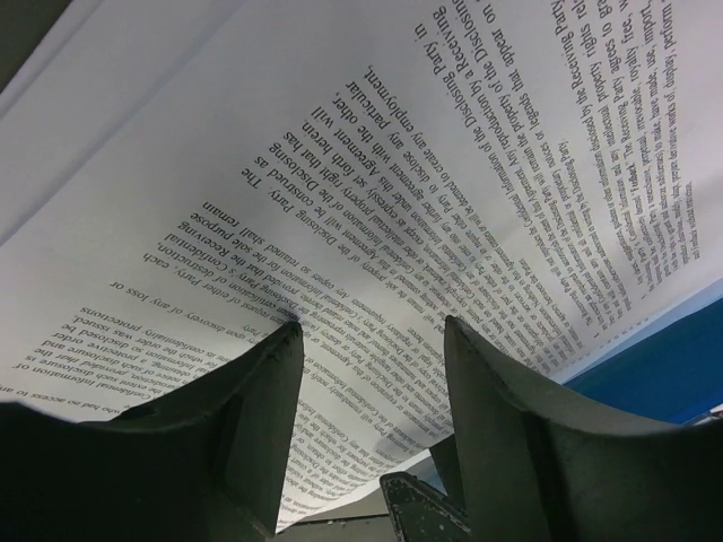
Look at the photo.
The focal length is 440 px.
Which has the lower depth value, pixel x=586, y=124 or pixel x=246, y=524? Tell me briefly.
I'd say pixel x=246, y=524.
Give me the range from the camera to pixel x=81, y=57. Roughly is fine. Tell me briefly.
Approximately 73 millimetres.
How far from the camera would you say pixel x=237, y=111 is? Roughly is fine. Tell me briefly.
Its depth is about 87 millimetres.
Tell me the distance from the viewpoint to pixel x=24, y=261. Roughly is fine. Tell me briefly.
It's 98 millimetres away.
